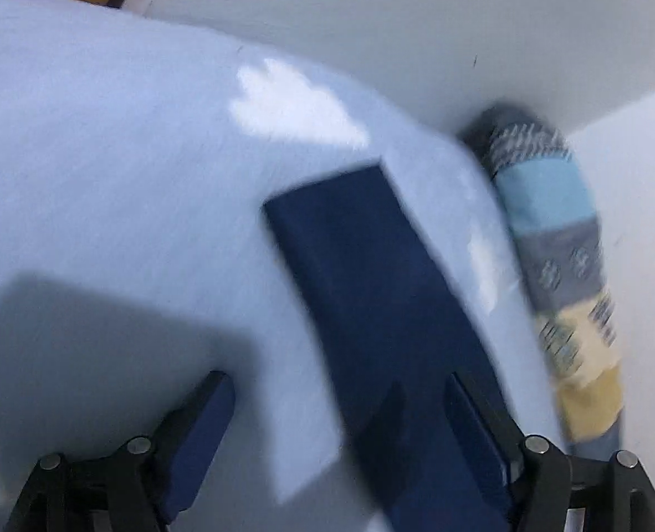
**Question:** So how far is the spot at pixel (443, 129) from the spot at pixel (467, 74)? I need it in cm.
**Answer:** 14.3 centimetres

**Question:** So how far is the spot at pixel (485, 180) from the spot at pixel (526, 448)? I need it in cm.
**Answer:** 61.4 centimetres

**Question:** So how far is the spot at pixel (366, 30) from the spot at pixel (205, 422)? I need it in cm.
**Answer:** 34.4 centimetres

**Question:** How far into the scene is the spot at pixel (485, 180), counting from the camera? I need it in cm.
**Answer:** 58.6 centimetres

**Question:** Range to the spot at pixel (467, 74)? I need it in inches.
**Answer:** 15.1 inches

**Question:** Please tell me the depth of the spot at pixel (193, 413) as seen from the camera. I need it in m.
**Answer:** 0.084 metres

